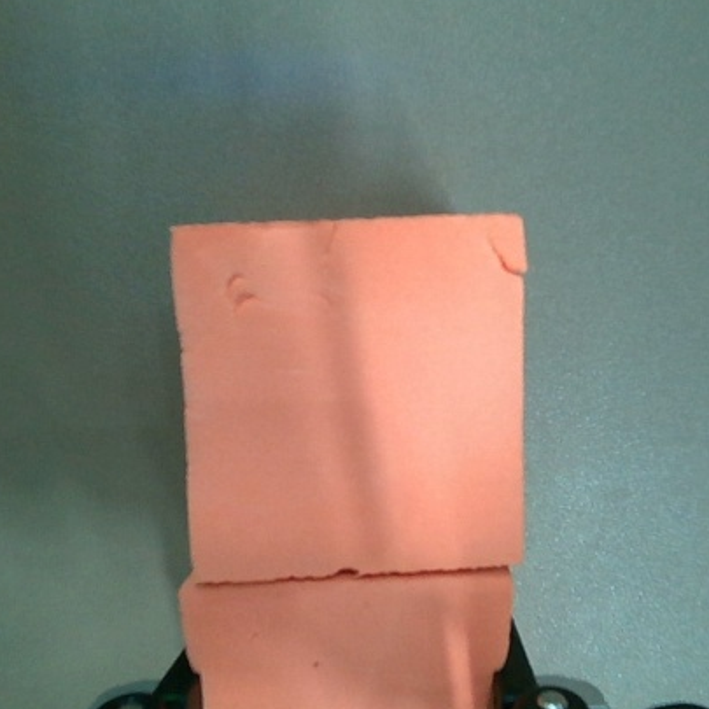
- The orange block at [352, 347] — how wide is it in reality? Roughly is fine.
- 6 cm
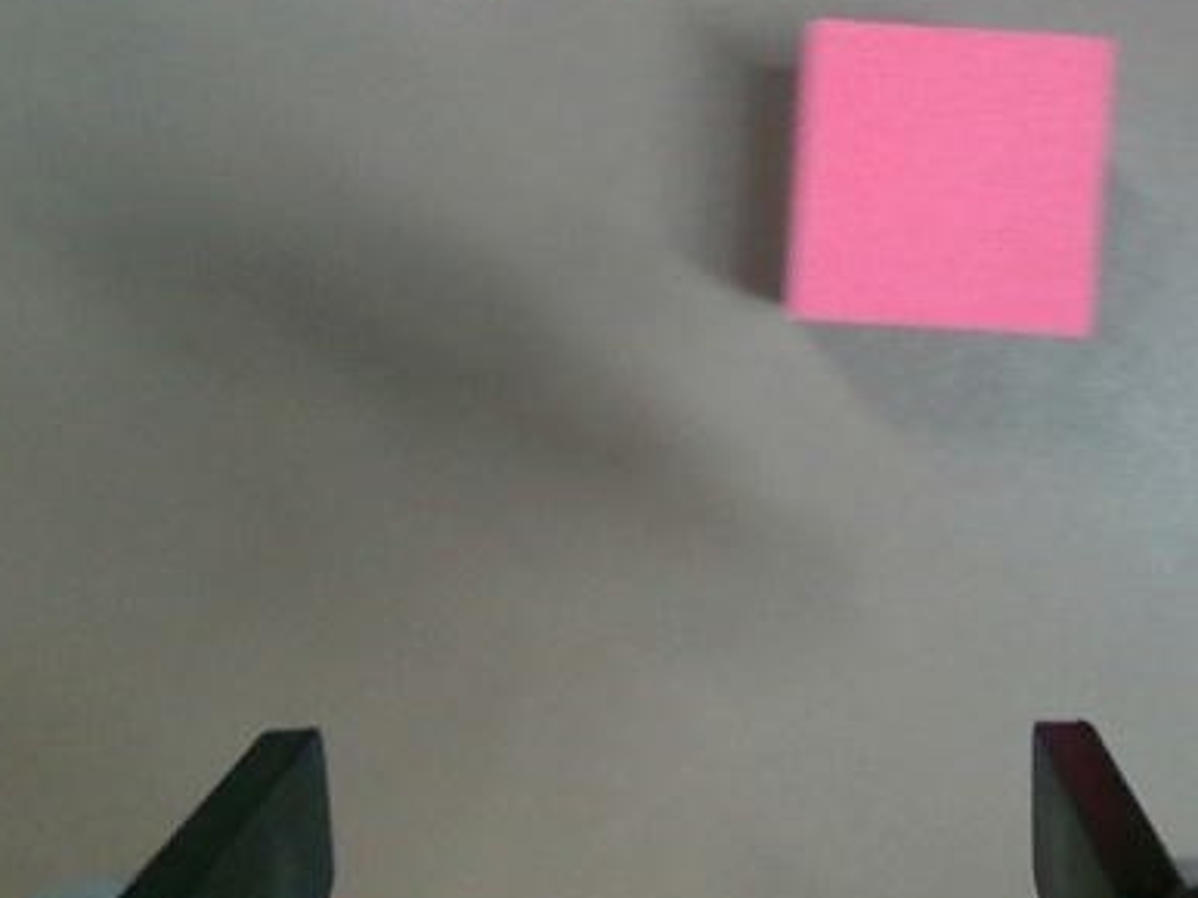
- The pink block at [951, 143] — how wide is it in reality? Roughly is fine.
- 6 cm
